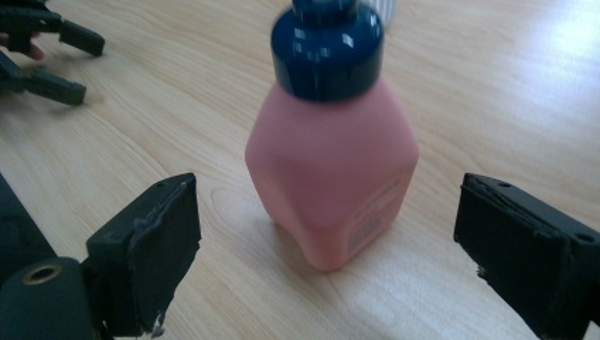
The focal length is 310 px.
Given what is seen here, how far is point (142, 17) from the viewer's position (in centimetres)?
39.4

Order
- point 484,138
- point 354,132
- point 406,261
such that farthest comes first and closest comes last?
point 484,138
point 406,261
point 354,132

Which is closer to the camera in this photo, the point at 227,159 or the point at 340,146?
the point at 340,146

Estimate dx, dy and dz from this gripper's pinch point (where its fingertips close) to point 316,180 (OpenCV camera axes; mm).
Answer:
(-2, -4, 9)

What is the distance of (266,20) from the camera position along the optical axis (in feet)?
1.17

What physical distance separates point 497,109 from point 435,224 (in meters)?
0.12

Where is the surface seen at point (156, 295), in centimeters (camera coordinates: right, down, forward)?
(-3.3, 2.9, 7.0)

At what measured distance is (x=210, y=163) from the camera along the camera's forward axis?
0.24 meters

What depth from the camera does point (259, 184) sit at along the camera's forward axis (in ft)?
0.52

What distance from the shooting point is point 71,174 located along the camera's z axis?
0.809 ft

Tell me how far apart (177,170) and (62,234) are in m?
0.09

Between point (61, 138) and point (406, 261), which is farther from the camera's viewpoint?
point (61, 138)

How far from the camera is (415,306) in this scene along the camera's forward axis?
164mm

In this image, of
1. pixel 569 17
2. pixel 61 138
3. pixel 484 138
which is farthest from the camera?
pixel 569 17

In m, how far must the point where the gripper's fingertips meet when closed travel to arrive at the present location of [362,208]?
0.03

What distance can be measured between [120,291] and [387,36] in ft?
1.06

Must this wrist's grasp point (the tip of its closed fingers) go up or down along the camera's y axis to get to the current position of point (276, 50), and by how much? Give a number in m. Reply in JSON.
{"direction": "up", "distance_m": 0.047}

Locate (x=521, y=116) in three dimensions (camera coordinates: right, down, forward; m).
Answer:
(0.169, -0.041, 0.232)

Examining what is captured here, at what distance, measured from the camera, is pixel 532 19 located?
0.30 m

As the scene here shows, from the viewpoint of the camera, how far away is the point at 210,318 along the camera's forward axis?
6.74 inches

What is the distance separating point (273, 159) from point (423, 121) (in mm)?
159

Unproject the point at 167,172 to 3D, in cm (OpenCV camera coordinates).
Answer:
(-10.1, 0.1, 23.6)

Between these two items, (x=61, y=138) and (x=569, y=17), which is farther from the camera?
(x=569, y=17)

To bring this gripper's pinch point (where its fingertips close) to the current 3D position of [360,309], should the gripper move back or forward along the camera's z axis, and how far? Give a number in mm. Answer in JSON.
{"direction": "forward", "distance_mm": 54}

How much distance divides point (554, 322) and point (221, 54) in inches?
12.99

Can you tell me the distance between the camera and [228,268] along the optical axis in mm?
187

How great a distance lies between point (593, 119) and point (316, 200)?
23.5 cm
